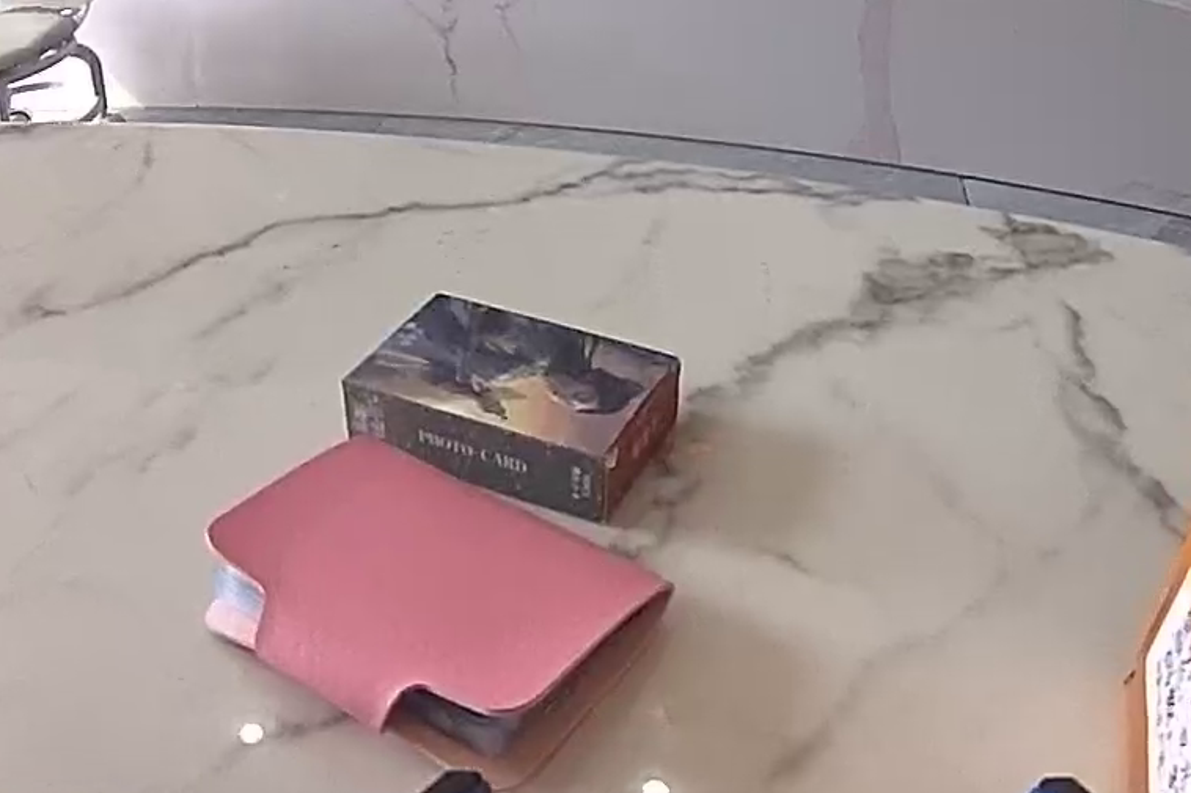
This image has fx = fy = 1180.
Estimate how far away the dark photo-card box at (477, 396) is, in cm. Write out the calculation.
True size ≈ 9.6 cm
Endpoints: (355, 364), (663, 447)
Size in the image = √((663 - 355)² + (447 - 364)²) = 319 px
Depth = focal length · true size / size in the image = 1180 · 9.6 / 319 = 35.5 cm
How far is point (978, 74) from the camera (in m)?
1.438
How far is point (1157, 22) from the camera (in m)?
1.368
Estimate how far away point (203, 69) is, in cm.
143.7
